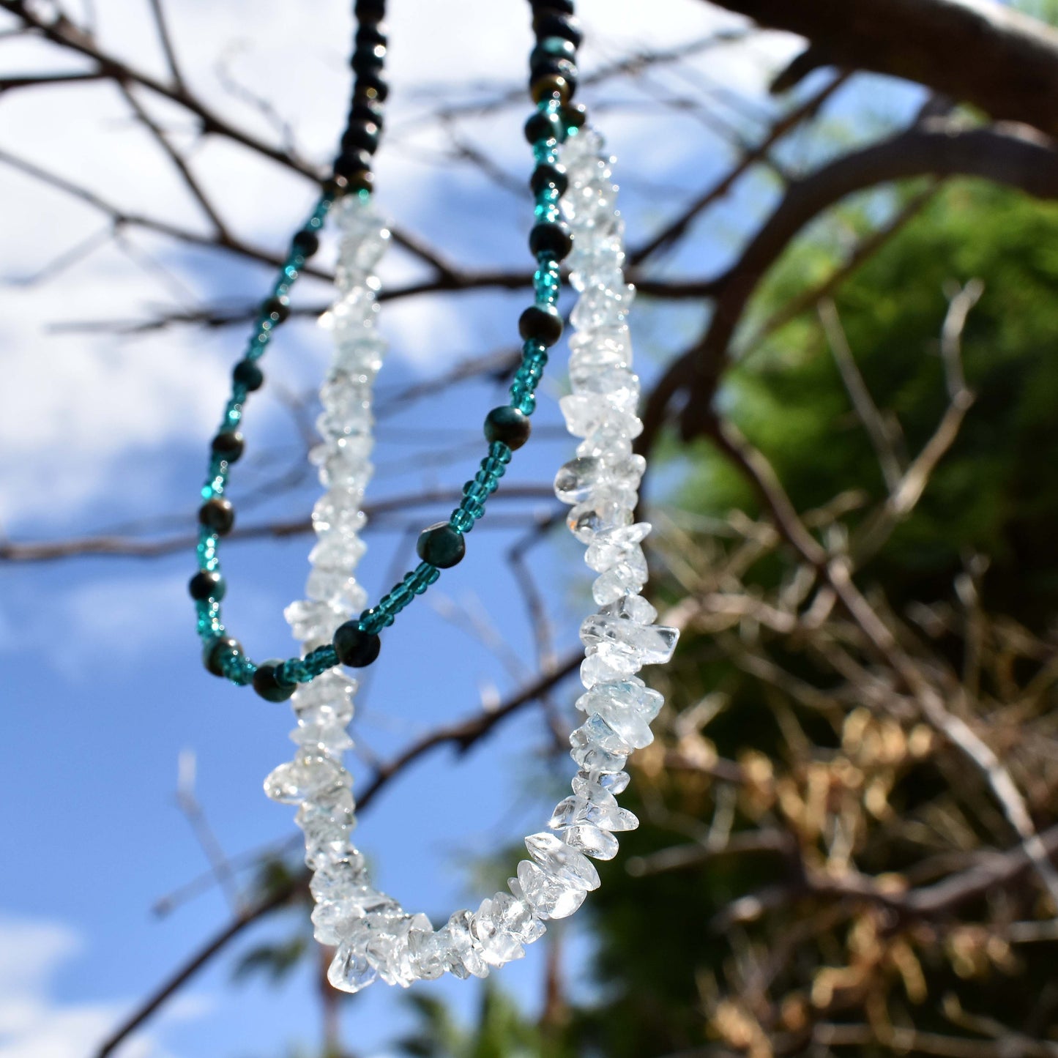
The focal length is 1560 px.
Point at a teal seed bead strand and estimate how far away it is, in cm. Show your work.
Location: (232, 449)
Edge pixels: (206, 665), (329, 187)
Size in the image = sqrt((329 - 206)**2 + (665 - 187)**2) = 494 px
Actual size ~ 7.0 cm
Distance = focal length * actual size / size in the image = 1560 * 7.0 / 494 = 22.1 cm
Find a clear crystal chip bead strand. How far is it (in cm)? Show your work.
Location: (601, 634)
Edge pixels: (430, 977), (570, 139)
Size in the image = sqrt((570 - 430)**2 + (977 - 139)**2) = 850 px
Actual size ~ 10.2 cm
Distance = focal length * actual size / size in the image = 1560 * 10.2 / 850 = 18.7 cm
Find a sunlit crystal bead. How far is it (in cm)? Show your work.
Location: (630, 638)
Edge pixels: (581, 627), (675, 648)
Size in the image = sqrt((675 - 581)**2 + (648 - 627)**2) = 96 px
Actual size ~ 1.1 cm
Distance = focal length * actual size / size in the image = 1560 * 1.1 / 96 = 17.9 cm
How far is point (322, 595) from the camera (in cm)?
21.6
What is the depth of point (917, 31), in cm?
26.0
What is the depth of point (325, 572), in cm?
21.7
